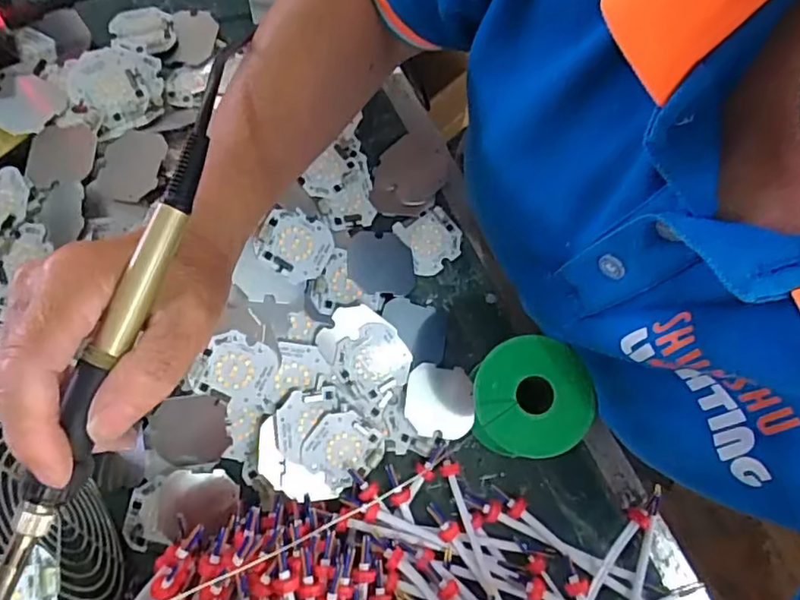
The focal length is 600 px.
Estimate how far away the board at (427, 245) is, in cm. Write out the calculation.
Edges: (399, 222), (428, 276)
Physical size ≈ 4.5 cm
Apparent size = √((428 − 399)² + (276 − 222)²) = 61 px
Distance = focal length × physical size ÷ apparent size = 600 × 4.5 ÷ 61 = 44.3 cm
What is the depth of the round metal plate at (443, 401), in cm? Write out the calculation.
Edges: (430, 363), (430, 437)
Physical size ≈ 5.0 cm
Apparent size = 437 − 363 = 74 px
Distance = focal length × physical size ÷ apparent size = 600 × 5.0 ÷ 74 = 40.5 cm
